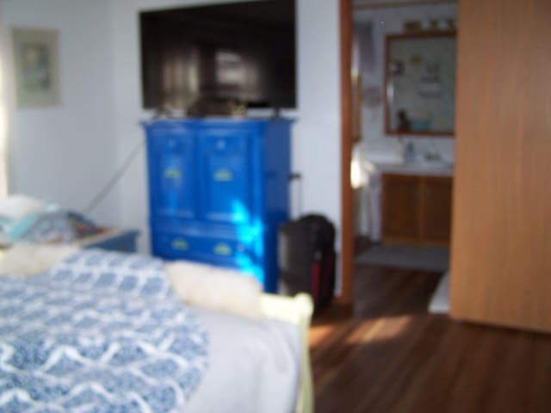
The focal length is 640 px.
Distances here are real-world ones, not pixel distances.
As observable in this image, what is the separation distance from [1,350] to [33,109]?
294 cm

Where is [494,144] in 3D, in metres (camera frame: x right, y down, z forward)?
(1.34, -0.38, 3.93)

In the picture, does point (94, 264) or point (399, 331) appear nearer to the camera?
point (94, 264)

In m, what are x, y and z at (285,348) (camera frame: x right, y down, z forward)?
(0.03, 0.49, 2.22)

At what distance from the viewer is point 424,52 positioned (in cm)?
629

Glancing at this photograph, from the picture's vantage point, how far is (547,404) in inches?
120

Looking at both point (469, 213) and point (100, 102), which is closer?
point (469, 213)

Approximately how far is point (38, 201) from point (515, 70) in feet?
9.99

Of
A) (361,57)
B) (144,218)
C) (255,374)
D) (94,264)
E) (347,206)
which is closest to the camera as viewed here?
(255,374)

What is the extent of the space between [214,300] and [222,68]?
2.62 metres

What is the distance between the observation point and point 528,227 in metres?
3.90

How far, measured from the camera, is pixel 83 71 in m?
4.90

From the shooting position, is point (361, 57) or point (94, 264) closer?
point (94, 264)

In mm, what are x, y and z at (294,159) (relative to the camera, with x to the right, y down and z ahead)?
(134, -339, 4621)

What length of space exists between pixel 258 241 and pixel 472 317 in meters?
1.48

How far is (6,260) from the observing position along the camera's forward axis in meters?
2.84

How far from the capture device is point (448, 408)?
9.95 feet

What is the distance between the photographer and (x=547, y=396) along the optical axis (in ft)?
10.3

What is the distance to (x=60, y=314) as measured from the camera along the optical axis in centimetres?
224

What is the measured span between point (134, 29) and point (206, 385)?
12.5 ft

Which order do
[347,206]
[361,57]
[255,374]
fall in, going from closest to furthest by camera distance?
[255,374] < [347,206] < [361,57]

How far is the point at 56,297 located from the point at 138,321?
0.45m

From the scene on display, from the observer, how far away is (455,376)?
3.38 metres
